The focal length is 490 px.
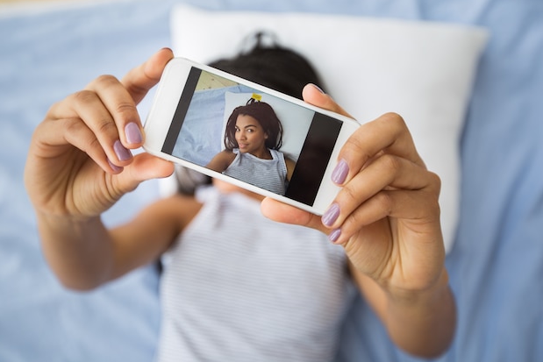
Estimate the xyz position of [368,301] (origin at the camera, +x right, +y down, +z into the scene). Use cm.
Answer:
(15, 19, 75)

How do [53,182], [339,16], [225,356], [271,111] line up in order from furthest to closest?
[339,16] > [225,356] > [53,182] > [271,111]

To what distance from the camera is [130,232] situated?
76 cm

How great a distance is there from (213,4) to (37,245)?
580 mm

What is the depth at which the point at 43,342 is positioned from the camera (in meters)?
0.87

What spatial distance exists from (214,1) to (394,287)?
0.70 m

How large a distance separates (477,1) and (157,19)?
63 centimetres

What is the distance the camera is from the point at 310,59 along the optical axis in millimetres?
810

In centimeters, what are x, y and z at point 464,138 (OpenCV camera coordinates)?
(35, -8, 87)

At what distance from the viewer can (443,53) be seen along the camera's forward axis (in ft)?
2.71

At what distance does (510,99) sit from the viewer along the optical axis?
883 mm

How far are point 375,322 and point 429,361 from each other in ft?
0.34

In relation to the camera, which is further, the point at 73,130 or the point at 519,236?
the point at 519,236

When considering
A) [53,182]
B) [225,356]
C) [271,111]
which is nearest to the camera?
[271,111]

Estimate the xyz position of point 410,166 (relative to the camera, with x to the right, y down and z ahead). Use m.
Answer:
(0.13, -0.01, 0.45)

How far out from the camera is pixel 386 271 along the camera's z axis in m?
0.53

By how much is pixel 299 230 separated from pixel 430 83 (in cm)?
33

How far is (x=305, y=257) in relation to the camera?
78 cm

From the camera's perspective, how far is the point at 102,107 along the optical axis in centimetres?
46

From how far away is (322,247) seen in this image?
0.77 metres

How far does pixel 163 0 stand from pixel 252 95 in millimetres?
666

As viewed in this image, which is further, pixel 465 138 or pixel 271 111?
pixel 465 138

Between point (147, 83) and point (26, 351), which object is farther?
point (26, 351)
